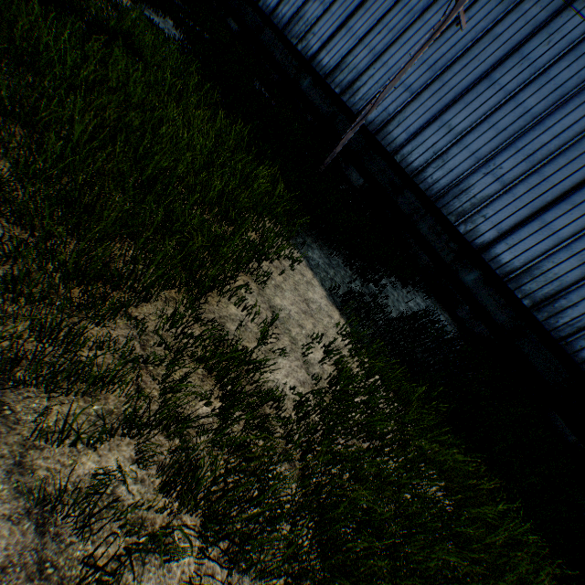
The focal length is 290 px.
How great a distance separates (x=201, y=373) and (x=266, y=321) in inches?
43.8

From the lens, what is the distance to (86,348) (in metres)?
2.54

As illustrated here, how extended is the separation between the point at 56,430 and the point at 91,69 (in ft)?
15.9

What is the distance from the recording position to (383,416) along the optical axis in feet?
13.8

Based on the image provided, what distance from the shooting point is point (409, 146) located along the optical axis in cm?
1322

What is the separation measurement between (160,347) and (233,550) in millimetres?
1825

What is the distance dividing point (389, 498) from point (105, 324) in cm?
385

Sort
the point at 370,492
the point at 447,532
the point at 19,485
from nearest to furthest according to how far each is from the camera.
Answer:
the point at 19,485, the point at 370,492, the point at 447,532

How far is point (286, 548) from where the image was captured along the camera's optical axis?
8.46 feet

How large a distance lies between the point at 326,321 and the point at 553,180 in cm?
1175

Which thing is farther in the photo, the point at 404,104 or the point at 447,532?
the point at 404,104

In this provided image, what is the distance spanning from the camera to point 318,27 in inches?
605

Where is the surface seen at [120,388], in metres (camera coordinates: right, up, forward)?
(-1.41, -0.78, 2.40)

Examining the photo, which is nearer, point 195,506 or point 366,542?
point 195,506

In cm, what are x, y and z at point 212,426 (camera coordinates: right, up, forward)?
(-78, -131, 285)

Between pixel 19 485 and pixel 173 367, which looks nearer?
pixel 19 485

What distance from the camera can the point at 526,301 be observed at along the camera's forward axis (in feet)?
36.8

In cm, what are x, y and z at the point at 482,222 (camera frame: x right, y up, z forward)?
(773, 285, 1192)

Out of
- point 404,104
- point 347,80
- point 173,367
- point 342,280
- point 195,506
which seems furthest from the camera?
point 347,80

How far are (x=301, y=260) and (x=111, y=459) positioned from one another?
4395 millimetres

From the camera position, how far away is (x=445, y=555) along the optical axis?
10.5 ft

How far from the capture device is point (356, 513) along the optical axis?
2.84 metres

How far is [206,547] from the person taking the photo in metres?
2.12
